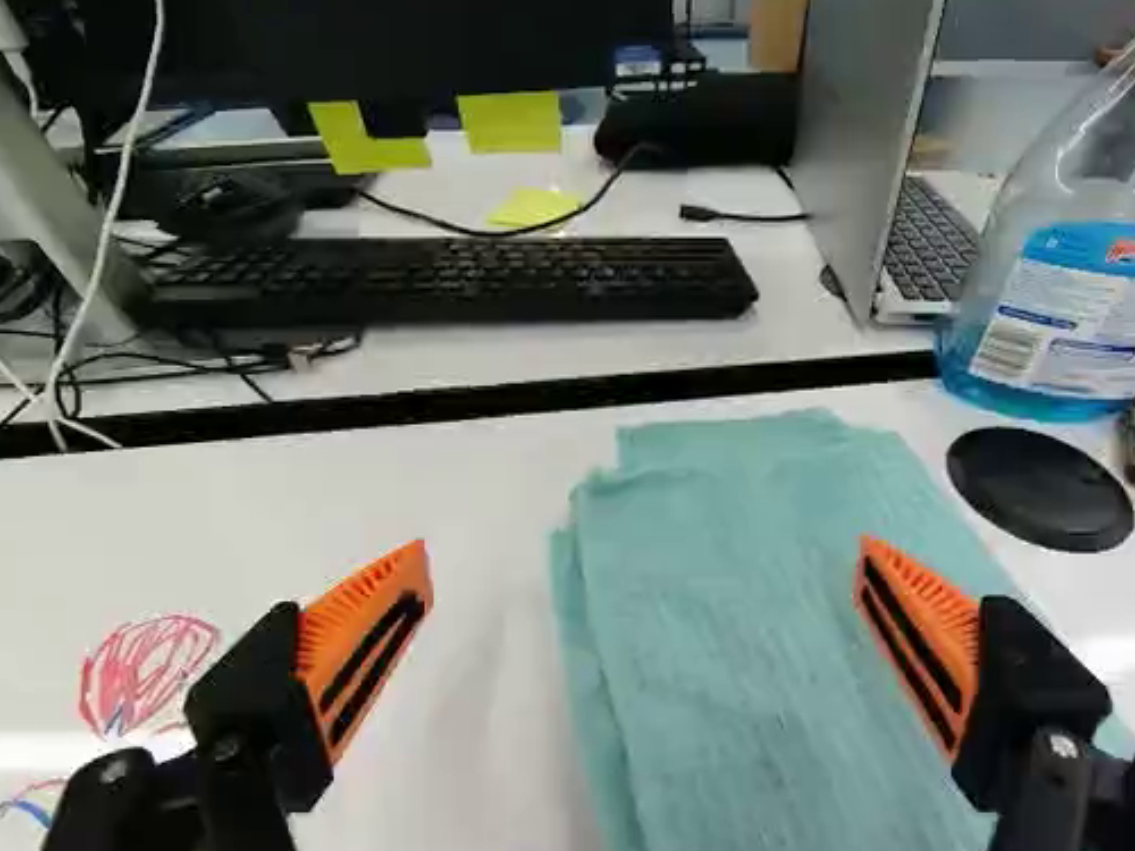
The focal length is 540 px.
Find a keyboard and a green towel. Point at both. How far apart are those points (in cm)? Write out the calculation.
Keyboard: pixel (293, 282), depth ~ 39.5 cm
Green towel: pixel (784, 815), depth ~ 17.4 cm
Difference in the image plane ~ 37.8 cm
Depth difference = 39.5 - 17.4 = 22.1 cm
Straight-line distance = sqrt(difference in the image plane**2 + depth difference**2) = sqrt(37.8**2 + 22.1**2) = 43.8 cm
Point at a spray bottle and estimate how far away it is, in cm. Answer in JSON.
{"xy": [1111, 232], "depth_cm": 25.8}
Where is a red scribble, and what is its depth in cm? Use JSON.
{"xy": [144, 663], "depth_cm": 22.5}
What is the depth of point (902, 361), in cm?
38.3
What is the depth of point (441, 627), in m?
0.238
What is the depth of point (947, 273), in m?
0.422
